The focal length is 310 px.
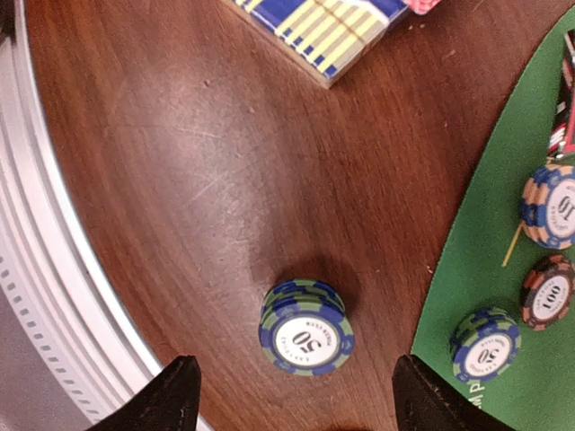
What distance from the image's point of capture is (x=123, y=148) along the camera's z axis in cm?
13.0

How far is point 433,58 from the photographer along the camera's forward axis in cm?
10.7

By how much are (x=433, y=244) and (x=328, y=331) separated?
60 millimetres

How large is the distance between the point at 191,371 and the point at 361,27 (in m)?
0.130

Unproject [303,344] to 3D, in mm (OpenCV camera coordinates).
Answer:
(5, 55, 119)

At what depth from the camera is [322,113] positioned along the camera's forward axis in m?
0.118

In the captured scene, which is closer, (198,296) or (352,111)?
(352,111)

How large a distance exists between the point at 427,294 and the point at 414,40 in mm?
114

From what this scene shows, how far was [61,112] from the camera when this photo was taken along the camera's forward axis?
0.422 ft

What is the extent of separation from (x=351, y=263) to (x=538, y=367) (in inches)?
6.00

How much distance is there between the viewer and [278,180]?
0.414 feet

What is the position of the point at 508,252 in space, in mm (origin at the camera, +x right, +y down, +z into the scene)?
(103, 19, 120)

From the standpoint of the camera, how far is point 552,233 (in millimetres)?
105

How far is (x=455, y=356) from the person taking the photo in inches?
4.74

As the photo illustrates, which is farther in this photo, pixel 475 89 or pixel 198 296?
pixel 198 296

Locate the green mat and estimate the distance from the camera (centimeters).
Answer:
(503, 270), 12.2 centimeters

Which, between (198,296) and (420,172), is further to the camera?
(198,296)

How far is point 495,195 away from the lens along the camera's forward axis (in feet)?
0.377
